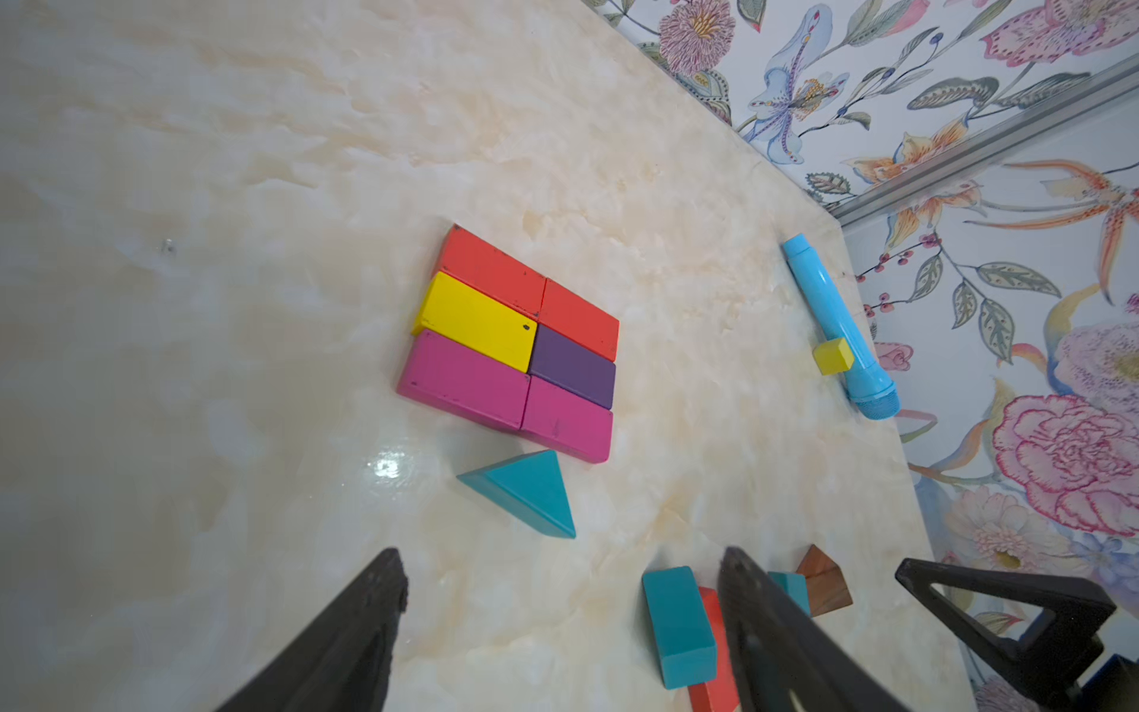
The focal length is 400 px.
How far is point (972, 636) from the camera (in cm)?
21.4
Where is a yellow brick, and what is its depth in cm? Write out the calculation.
Position in the image: (460, 312)
Edges: (423, 301), (533, 340)
Size in the image = √((533 - 423)² + (340 - 301)²) = 117 px
Physical size ≈ 6.0 cm
Distance from the camera = focal length × physical size / size in the image = 400 × 6.0 / 117 = 20.5 cm
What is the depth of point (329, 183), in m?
0.192
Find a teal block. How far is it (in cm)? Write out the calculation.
Position in the image: (682, 629)
Edges: (654, 632), (708, 620)
Size in the image = √((708 - 654)² + (632 - 620)²) = 55 px
Physical size ≈ 3.0 cm
Distance from the camera = focal length × physical size / size in the image = 400 × 3.0 / 55 = 21.8 cm
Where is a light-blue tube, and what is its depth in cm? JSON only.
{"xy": [872, 389], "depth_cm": 47.4}
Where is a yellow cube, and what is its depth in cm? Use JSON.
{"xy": [832, 352], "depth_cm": 46.6}
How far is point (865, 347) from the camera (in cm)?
48.4
